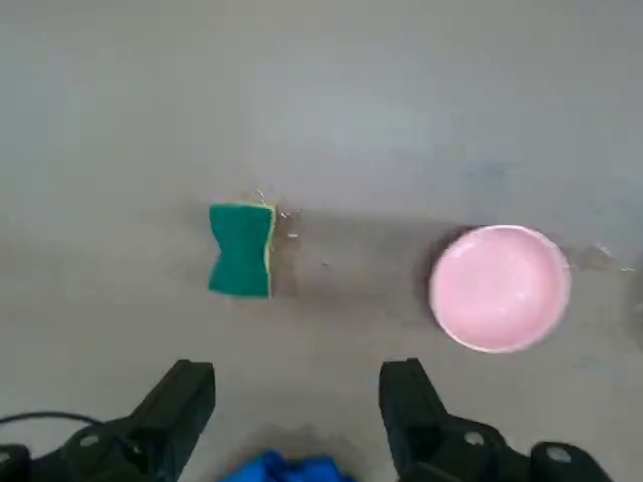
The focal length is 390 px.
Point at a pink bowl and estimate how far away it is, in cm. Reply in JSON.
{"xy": [500, 288], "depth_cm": 42.8}
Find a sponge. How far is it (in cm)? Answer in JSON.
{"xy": [241, 250], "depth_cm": 42.0}
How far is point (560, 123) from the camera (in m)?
0.406
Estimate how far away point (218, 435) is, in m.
0.498
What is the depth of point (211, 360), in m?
0.477
